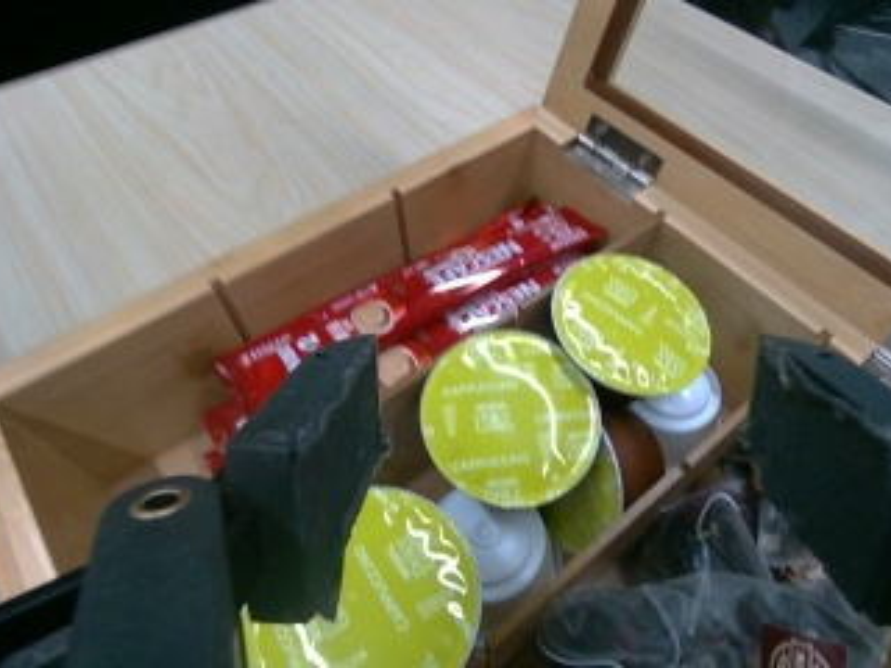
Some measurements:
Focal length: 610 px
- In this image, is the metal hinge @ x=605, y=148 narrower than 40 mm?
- Yes.
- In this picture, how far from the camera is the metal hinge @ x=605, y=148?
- The distance from the camera to the metal hinge @ x=605, y=148 is 10 in.
